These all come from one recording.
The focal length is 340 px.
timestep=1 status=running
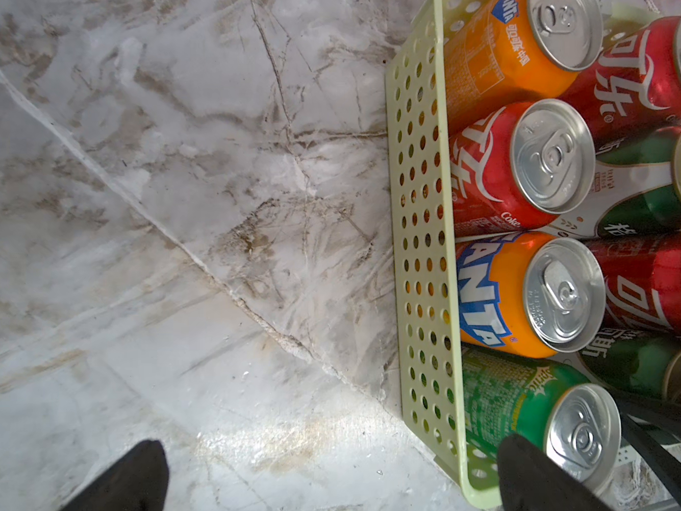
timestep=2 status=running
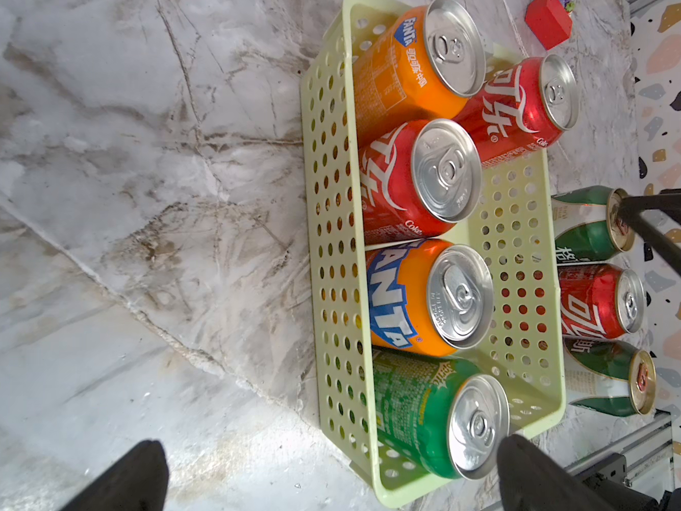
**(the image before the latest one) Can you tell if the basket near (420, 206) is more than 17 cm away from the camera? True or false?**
true

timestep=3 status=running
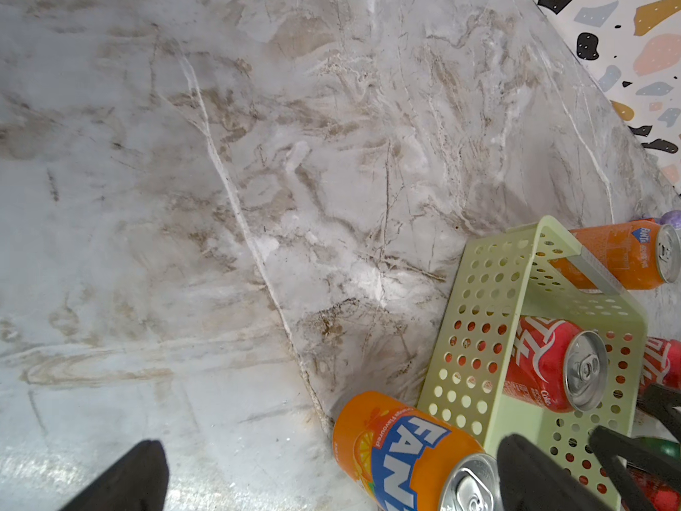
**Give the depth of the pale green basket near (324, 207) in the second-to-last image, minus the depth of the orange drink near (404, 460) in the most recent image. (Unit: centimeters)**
4.0 cm

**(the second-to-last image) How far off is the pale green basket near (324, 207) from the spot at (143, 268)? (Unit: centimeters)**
12.3 cm

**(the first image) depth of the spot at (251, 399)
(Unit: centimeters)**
23.7 cm

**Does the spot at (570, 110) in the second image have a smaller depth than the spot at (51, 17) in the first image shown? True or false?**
false

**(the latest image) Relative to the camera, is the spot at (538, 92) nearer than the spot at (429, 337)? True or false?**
false

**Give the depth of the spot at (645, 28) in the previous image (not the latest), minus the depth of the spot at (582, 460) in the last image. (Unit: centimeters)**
33.9 cm

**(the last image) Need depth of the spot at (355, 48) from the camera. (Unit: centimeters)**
30.9 cm

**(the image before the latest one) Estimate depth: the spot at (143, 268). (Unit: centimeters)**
21.3 cm

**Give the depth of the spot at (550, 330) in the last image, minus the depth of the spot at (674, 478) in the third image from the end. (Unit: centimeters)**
6.1 cm

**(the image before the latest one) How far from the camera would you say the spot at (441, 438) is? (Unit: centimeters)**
18.3 cm

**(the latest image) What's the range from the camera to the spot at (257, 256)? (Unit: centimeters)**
25.4 cm

